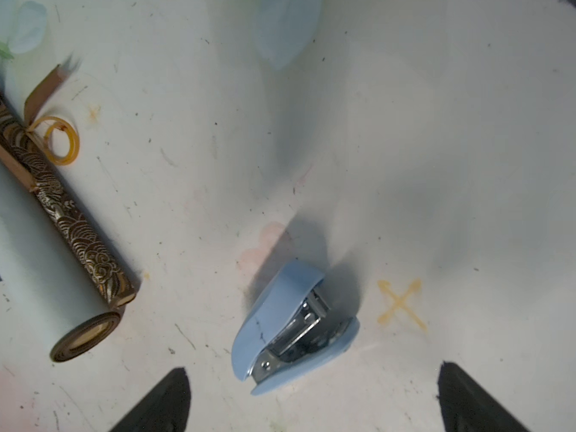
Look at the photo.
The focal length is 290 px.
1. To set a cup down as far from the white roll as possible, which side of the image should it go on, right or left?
right
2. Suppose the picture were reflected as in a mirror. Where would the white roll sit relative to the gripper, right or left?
right
